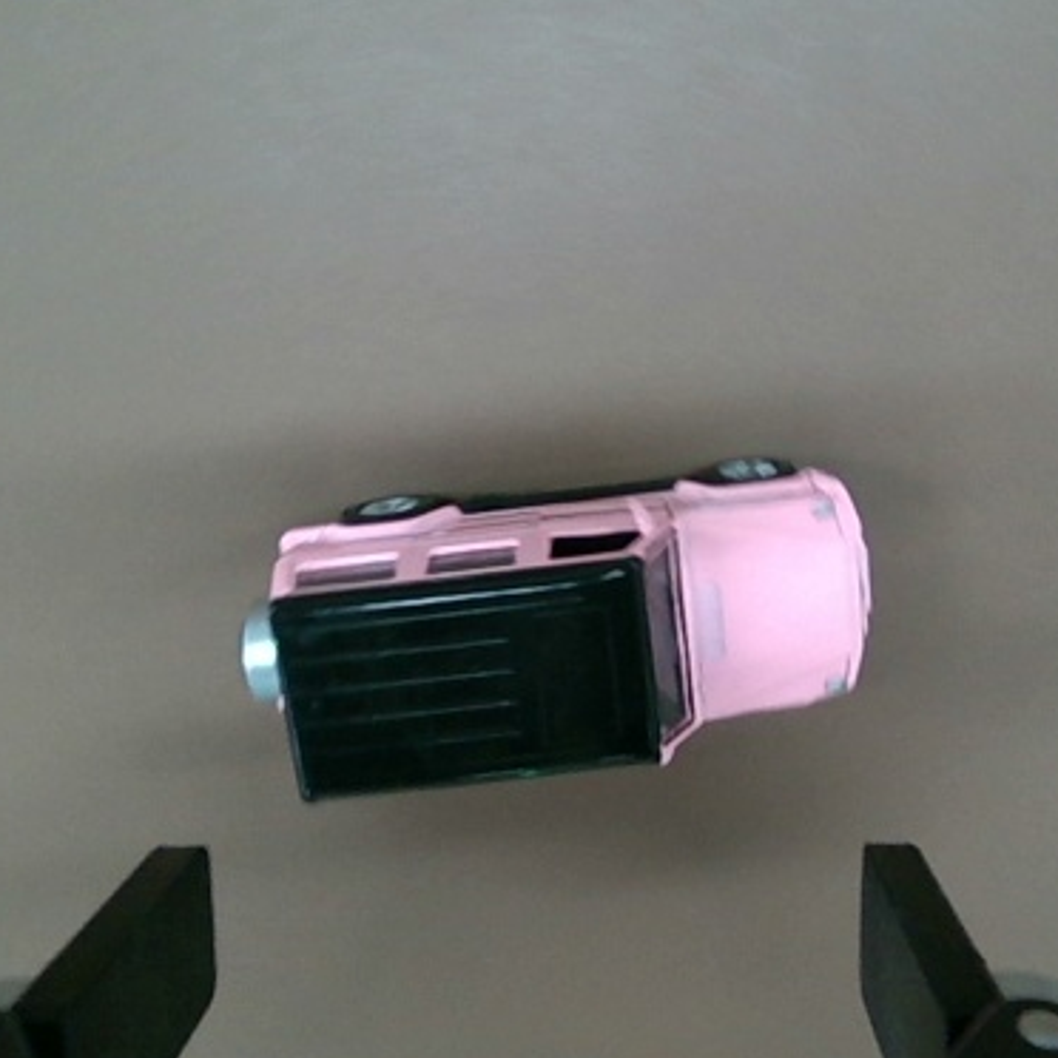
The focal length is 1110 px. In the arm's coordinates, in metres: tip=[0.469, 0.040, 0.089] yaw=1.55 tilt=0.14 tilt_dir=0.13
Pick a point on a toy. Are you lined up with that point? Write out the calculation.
Toy: pixel (570, 638)
Spot straight below the gripper: (548, 730)
Offset right in the image ≈ 0.005 m
Offset up in the image ≈ 0.018 m
Image right, in the arm's axes = (cos(yaw), sin(yaw)) = (cos(1.55), sin(1.55)) = (0.021, 1.000)
Image up, in the arm's axes = (-sin(yaw), cos(yaw)) = (-1.000, 0.021)
Move = offset right * image right + offset up * image up = 0.005 * (0.021, 1.000) + 0.018 * (-1.000, 0.021) = (-0.018, 0.005) m
Target = tip + move = (0.469, 0.040) + (-0.018, 0.005) = (0.451, 0.045) m
Length of the move = sqrt((-0.018)^2 + 0.005^2) = 0.019 m
Lined up (within 0.02 m)? 0.019 < 0.02, so yes
